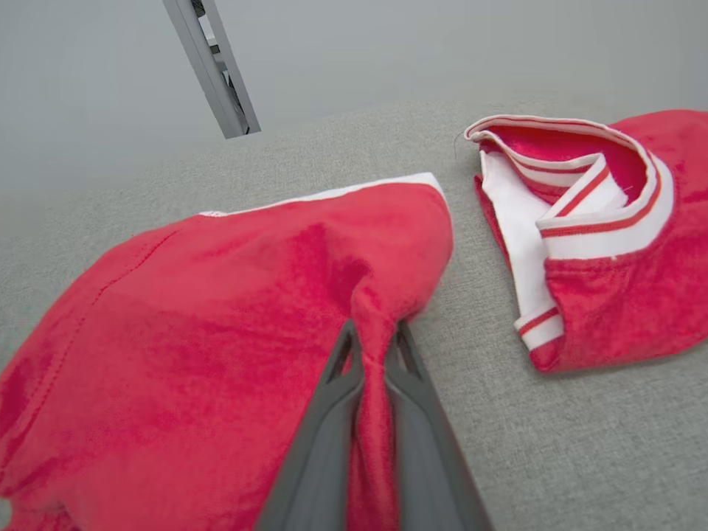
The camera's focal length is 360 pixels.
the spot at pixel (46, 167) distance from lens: 66.0 centimeters
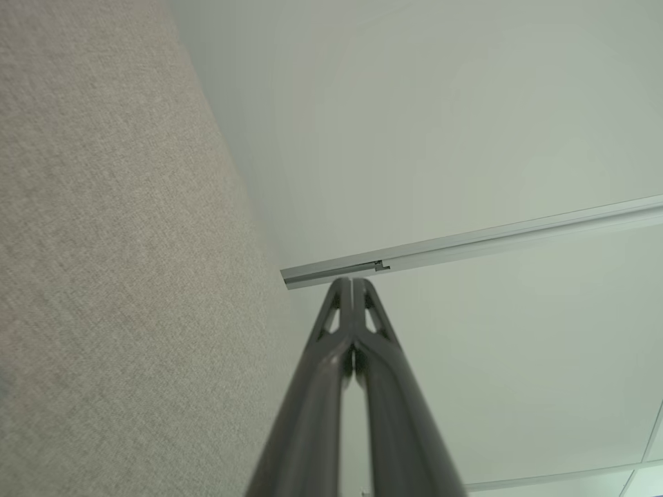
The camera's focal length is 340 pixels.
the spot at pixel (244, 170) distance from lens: 68.8 centimeters
